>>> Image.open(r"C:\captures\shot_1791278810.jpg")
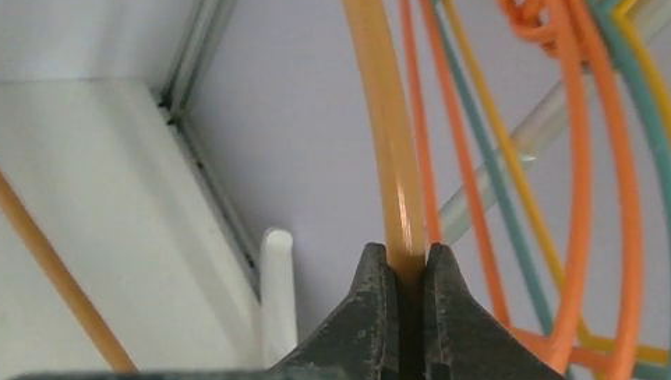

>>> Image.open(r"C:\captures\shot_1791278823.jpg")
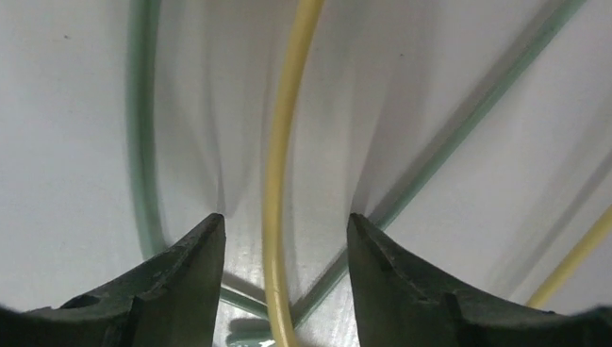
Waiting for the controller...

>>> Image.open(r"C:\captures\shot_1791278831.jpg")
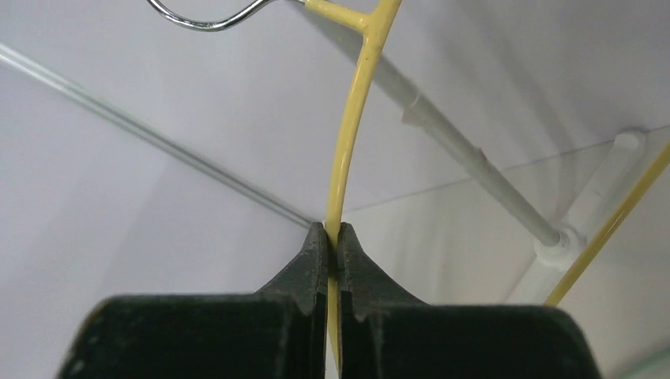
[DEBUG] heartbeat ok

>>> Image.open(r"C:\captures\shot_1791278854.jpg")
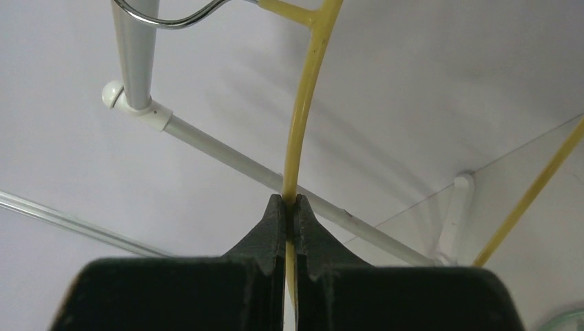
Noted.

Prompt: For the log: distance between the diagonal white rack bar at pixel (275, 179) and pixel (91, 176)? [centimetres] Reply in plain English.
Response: 54.0 centimetres or so.

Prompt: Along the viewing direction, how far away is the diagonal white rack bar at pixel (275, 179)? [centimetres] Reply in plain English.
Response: 35.6 centimetres, roughly.

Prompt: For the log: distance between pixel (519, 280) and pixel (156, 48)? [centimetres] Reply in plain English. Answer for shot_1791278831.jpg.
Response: Around 67.9 centimetres, point to point.

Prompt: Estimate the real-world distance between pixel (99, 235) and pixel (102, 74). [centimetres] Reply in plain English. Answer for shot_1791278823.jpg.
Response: About 6.6 centimetres, straight-line.

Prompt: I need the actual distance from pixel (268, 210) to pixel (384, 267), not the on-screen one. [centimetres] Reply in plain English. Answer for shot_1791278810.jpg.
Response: The distance is about 59.6 centimetres.

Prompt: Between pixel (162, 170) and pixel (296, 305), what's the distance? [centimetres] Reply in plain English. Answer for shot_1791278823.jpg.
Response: It's about 7.8 centimetres.

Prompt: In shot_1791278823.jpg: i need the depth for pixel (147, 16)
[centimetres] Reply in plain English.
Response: It's about 12.1 centimetres away.

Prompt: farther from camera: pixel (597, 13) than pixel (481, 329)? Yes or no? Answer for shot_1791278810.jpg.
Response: Yes

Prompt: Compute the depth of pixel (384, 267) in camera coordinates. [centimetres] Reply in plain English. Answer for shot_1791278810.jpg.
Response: I'd say 12.1 centimetres.

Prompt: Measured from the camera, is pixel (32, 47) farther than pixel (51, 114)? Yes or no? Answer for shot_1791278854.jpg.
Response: No

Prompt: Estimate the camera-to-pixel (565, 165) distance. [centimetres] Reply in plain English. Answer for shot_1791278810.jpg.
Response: Estimated at 40.9 centimetres.

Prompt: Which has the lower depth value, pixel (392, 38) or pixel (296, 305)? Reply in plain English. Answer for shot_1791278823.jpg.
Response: Pixel (392, 38) is nearer.

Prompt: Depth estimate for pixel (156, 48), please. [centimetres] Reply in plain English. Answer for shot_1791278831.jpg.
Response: I'd say 55.9 centimetres.

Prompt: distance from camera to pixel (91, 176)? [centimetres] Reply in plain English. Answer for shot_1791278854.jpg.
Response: Looks like 67.0 centimetres.

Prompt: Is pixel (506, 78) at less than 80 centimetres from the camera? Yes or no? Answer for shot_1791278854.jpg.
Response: Yes

